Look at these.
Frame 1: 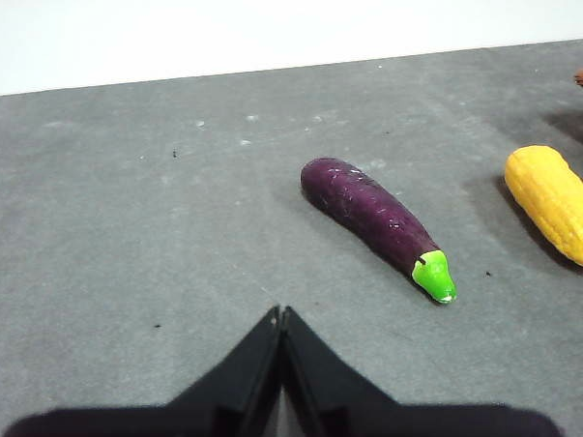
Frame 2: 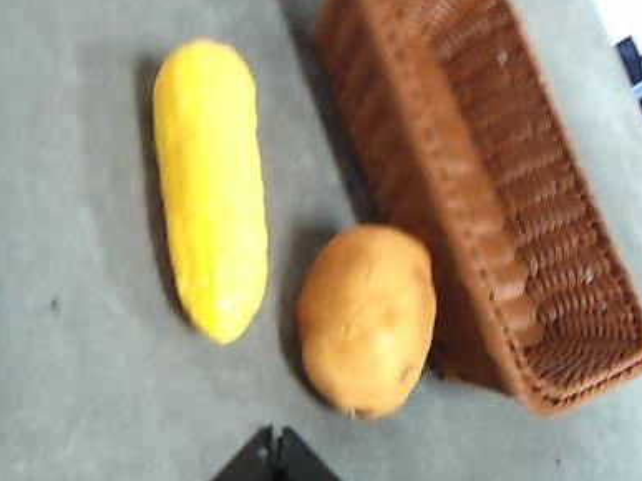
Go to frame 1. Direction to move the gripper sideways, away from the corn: left.
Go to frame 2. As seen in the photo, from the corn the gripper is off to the right.
